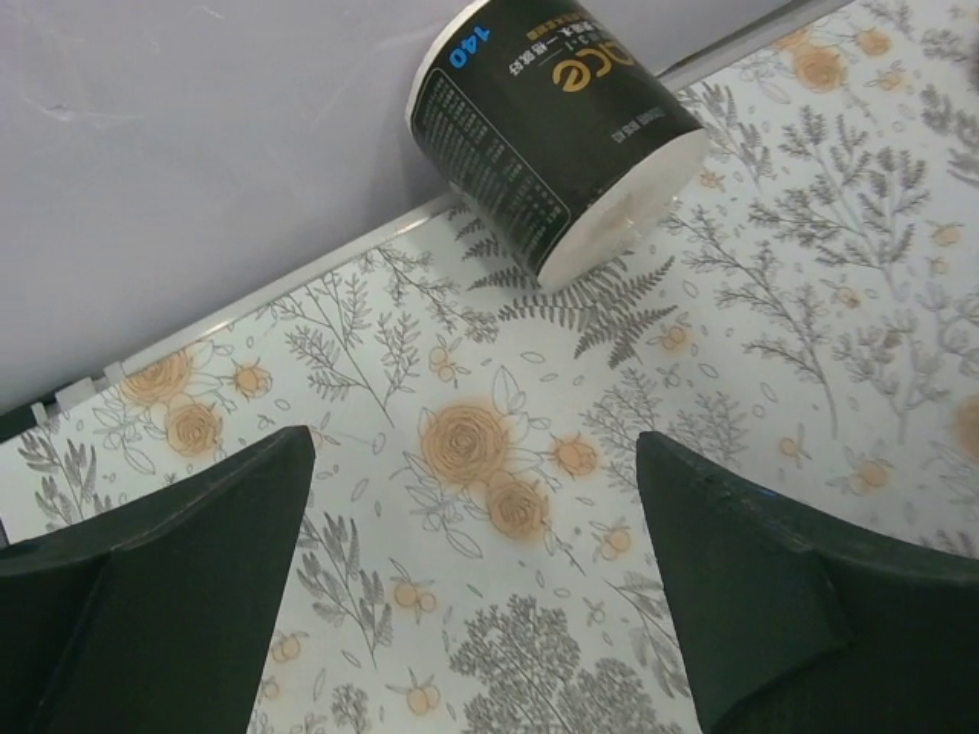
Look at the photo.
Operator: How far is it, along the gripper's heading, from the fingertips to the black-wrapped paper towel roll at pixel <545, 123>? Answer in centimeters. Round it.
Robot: 15
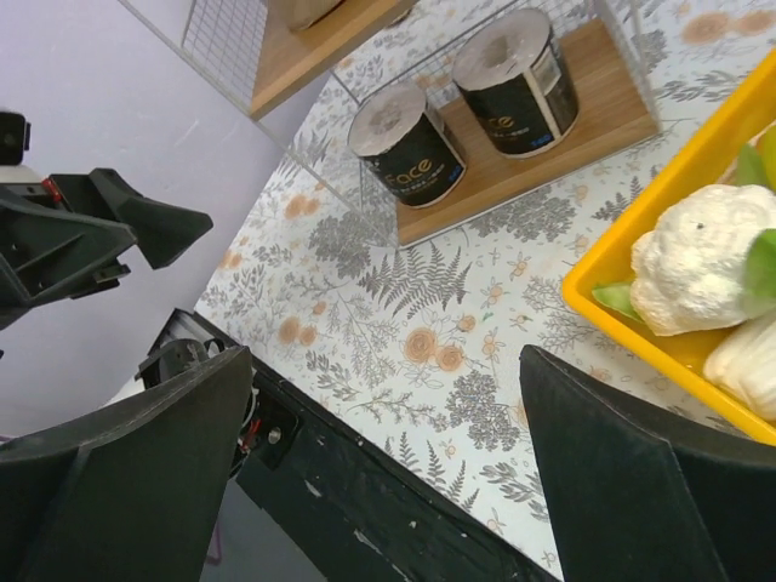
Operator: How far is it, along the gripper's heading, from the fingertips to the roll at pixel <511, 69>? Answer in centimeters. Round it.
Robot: 35
